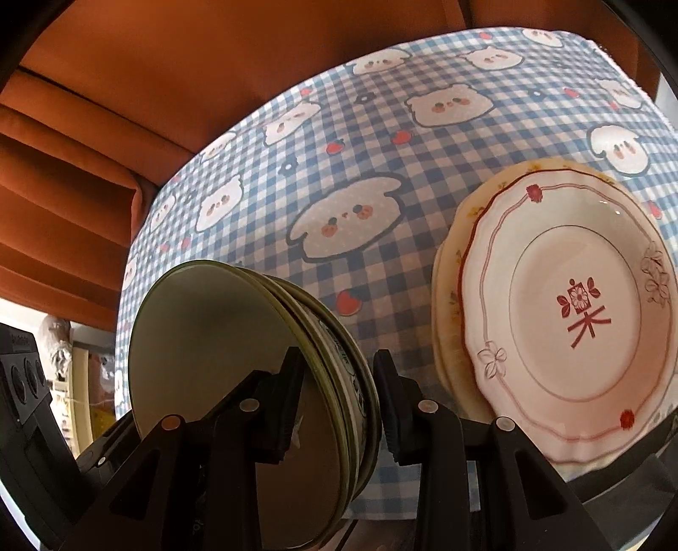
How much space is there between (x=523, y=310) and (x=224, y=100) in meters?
0.537

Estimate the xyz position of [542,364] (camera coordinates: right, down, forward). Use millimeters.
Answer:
(121, 44, 114)

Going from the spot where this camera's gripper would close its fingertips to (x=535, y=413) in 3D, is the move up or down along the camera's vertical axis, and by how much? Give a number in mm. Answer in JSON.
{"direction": "down", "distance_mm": 28}

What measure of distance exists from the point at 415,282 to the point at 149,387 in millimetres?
193

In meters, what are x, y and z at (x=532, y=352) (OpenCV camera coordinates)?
(0.116, 0.036, 0.119)

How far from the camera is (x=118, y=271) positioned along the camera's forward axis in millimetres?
632

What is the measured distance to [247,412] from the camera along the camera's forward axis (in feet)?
0.239

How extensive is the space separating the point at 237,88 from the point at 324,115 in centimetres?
20.7

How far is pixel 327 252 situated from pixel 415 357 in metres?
0.118

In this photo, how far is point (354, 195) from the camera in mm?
238

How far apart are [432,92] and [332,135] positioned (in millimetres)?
141

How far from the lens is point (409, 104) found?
0.246 meters

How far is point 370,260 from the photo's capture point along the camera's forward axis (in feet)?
0.696

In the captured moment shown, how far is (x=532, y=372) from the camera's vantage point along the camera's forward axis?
0.381 feet

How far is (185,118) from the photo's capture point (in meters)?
0.363

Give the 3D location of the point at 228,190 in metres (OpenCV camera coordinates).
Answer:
(-0.160, -0.148, 0.341)

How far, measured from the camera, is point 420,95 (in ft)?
0.798

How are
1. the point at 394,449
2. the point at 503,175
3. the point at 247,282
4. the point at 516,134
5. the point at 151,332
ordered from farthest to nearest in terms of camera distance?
the point at 516,134
the point at 503,175
the point at 151,332
the point at 247,282
the point at 394,449

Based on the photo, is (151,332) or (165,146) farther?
(165,146)

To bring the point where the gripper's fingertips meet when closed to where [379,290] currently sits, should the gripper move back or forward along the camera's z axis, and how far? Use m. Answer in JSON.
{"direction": "forward", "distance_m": 0.073}

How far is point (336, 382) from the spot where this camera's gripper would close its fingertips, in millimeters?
50

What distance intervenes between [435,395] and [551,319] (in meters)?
0.094

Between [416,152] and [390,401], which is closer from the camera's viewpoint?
[390,401]

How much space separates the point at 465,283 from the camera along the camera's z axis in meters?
0.126

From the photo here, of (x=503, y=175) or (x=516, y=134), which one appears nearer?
(x=503, y=175)

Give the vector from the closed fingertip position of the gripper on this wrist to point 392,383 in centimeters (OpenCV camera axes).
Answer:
(1.9, -0.3, -4.1)

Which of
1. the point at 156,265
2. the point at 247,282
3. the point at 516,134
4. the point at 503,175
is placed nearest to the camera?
the point at 247,282
